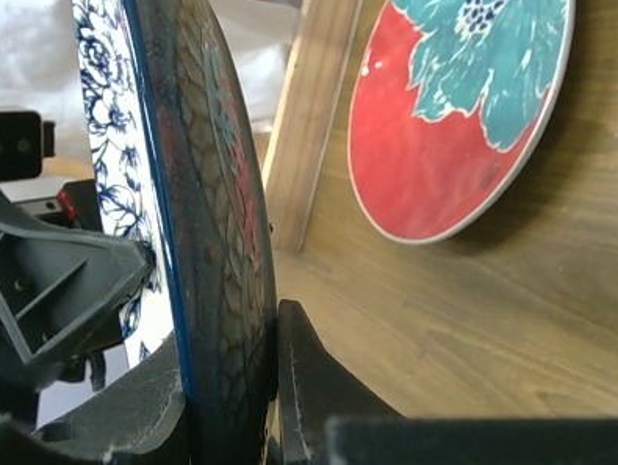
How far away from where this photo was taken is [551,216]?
1.074 ft

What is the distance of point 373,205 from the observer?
443 mm

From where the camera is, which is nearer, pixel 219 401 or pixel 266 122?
pixel 219 401

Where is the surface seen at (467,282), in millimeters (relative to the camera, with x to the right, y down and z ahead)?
(95, 30, 379)

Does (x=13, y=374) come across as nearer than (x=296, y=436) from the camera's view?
No

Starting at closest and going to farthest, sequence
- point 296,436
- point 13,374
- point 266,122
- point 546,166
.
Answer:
point 296,436
point 546,166
point 13,374
point 266,122

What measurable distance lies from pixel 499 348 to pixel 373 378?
13.0 centimetres

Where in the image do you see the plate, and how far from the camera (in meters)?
(191,119), 0.098 meters

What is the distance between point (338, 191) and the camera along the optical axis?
1.817ft

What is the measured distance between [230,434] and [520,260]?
0.275 m

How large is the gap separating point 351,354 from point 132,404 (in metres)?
0.414

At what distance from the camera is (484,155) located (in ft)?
1.193

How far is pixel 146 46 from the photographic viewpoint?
8.7 cm

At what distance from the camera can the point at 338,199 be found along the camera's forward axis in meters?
0.551

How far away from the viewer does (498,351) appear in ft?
1.136

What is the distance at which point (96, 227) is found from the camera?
33.5 cm

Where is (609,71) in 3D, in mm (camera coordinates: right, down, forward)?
(148, -80, 310)

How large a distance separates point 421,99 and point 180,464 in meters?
0.388
